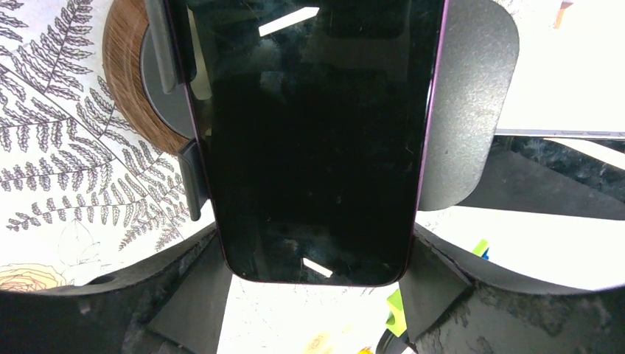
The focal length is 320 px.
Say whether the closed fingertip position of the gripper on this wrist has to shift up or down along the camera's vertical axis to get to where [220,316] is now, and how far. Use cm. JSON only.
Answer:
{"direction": "down", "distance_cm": 3.4}

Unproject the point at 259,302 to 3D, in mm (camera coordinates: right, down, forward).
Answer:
(-46, 100, 261)

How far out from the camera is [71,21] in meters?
0.116

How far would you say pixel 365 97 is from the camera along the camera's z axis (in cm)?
8.4

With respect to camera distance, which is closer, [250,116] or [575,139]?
[250,116]

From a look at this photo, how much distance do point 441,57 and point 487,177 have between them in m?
0.178

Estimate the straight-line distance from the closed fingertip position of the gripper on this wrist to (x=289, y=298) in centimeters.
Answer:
16.4

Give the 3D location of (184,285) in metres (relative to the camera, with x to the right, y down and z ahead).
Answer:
(-0.036, 0.029, 0.088)

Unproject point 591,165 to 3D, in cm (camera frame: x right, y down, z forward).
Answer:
(18.4, -1.0, 21.0)

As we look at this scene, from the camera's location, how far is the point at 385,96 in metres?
0.084

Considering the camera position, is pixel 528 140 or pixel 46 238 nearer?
pixel 46 238

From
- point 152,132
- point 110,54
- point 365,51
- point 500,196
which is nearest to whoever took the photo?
point 365,51

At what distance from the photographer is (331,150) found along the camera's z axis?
9.2cm

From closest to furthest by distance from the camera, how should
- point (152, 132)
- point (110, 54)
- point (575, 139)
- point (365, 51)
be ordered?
1. point (365, 51)
2. point (110, 54)
3. point (152, 132)
4. point (575, 139)

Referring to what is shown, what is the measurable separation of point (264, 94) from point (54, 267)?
141 millimetres

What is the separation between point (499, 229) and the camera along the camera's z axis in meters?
0.697

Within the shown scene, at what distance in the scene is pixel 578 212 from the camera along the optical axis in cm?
23.4

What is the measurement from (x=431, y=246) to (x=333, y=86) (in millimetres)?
57

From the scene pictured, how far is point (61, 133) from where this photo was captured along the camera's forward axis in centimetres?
12.9

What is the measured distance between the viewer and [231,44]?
0.261 ft

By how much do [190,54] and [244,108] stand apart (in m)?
0.019

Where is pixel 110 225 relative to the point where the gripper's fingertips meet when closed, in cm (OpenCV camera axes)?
(-10.1, 0.4, 0.7)

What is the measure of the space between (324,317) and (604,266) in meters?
0.538

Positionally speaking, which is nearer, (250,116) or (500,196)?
(250,116)

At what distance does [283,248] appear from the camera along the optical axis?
11.3cm

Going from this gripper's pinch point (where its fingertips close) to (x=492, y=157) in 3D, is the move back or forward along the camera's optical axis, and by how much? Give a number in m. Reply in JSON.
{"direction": "forward", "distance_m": 0.076}

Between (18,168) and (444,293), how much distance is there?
0.161 m
